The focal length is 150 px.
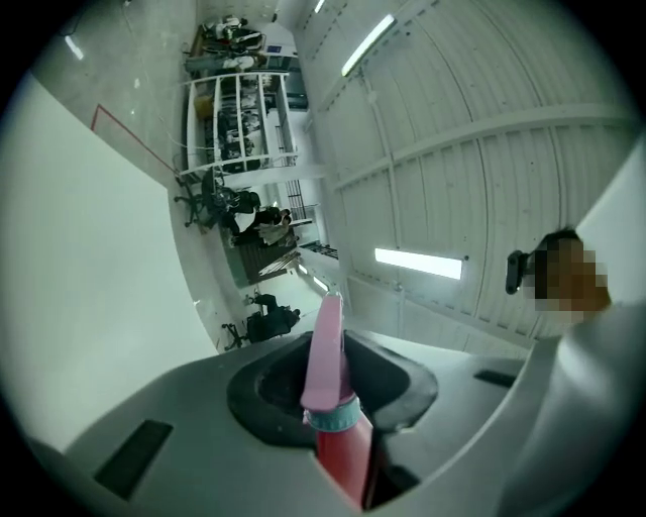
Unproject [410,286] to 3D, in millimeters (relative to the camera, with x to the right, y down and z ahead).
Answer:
(1344, 484, 2199)

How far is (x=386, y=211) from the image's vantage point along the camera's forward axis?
228.1 centimetres

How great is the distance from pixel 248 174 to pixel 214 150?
67.7 cm

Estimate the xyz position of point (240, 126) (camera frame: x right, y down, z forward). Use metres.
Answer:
(-1.316, -2.018, 1.773)

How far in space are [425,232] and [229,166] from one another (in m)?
3.144

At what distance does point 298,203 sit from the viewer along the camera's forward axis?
167.08 inches

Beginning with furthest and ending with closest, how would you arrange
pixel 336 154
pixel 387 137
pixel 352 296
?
1. pixel 352 296
2. pixel 336 154
3. pixel 387 137

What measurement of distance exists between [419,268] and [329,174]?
253.8cm

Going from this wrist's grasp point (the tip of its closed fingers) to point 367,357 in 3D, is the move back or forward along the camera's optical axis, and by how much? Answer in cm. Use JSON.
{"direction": "back", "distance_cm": 3.8}

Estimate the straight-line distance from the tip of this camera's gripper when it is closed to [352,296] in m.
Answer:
3.885

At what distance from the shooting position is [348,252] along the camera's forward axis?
348.7cm

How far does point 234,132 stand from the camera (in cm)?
188.0

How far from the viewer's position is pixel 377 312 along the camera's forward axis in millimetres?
3084

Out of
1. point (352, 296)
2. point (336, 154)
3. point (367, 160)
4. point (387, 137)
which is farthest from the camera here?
point (352, 296)

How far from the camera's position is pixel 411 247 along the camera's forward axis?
2022mm

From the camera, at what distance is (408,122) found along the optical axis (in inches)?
55.17

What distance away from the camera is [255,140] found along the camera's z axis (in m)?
2.109

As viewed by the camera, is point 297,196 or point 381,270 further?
point 297,196

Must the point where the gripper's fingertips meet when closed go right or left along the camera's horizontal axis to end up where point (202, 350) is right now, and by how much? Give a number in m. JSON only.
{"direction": "left", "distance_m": 0.363}

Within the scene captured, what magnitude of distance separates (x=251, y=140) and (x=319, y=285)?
411.8 centimetres

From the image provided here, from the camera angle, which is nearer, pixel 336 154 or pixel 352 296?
pixel 336 154

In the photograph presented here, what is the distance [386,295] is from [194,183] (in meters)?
3.775

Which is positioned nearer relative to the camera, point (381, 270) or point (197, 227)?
point (197, 227)

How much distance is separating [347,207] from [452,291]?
8.005 feet

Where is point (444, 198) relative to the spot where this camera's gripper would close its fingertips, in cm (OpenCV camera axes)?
(135.2, -70.6, 130.4)

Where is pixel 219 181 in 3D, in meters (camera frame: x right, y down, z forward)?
(-1.566, -1.108, 1.868)

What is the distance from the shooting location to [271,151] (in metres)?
2.100
